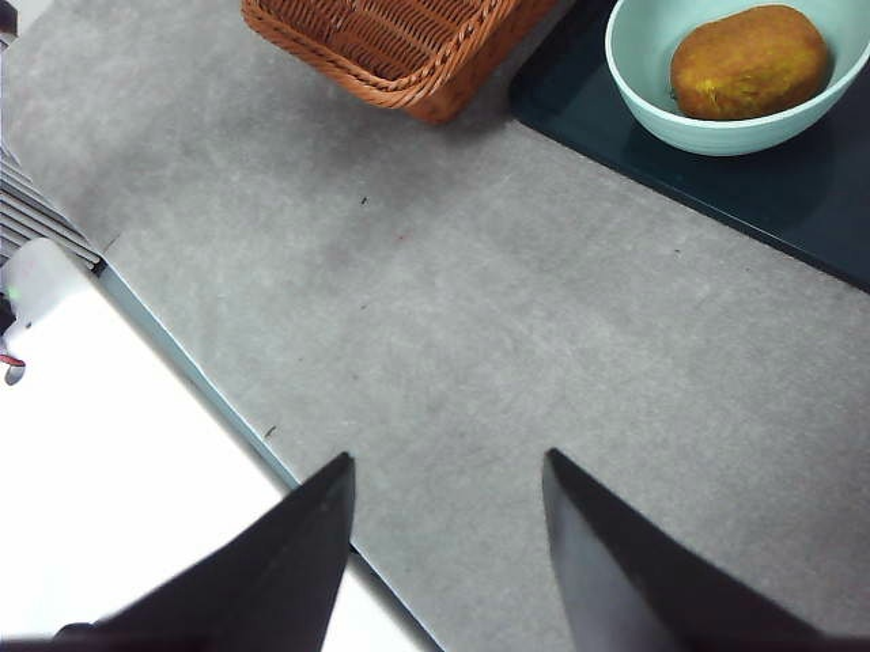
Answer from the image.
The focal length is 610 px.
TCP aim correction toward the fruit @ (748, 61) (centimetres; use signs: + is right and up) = (14.0, 8.3)
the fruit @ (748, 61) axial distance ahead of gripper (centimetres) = 20.6
